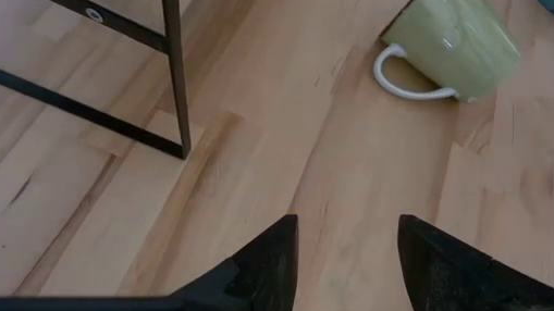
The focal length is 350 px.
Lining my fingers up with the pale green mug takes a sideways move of 106 mm right.
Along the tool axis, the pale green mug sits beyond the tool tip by 259 mm.
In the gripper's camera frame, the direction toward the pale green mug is up.
